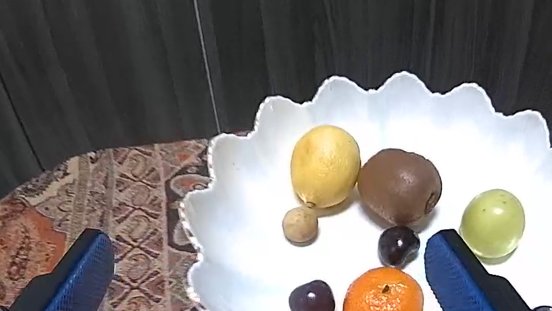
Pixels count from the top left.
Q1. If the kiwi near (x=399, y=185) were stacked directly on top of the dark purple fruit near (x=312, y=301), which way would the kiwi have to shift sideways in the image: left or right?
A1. left

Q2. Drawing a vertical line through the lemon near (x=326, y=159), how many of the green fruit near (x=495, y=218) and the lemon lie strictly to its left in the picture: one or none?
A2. none

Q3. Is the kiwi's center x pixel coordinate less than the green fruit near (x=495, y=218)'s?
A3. yes

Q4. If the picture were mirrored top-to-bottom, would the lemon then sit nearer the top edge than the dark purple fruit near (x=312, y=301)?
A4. no

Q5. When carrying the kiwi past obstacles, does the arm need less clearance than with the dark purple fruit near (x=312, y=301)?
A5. no

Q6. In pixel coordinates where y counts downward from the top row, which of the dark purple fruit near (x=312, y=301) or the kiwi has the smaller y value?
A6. the kiwi

